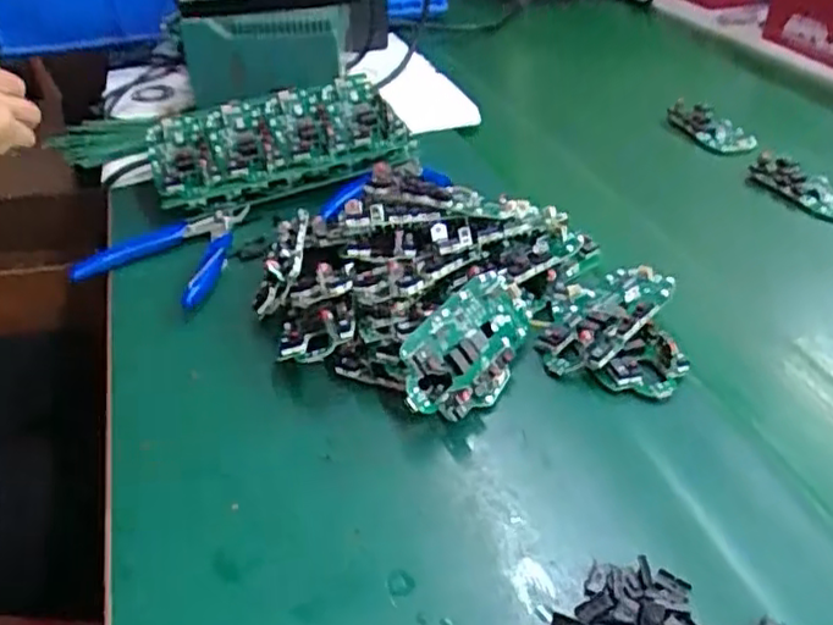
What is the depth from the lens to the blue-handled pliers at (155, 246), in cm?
53.5
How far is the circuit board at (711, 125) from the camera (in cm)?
69.9
